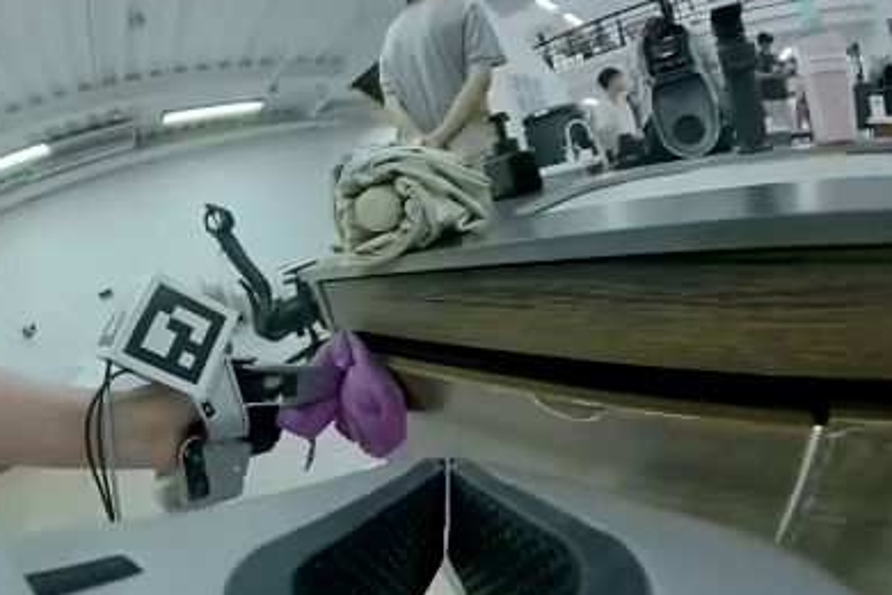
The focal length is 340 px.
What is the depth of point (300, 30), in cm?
290.1
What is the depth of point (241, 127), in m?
4.058
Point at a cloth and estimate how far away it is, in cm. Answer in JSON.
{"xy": [440, 197], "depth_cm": 21.5}
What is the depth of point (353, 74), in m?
3.952
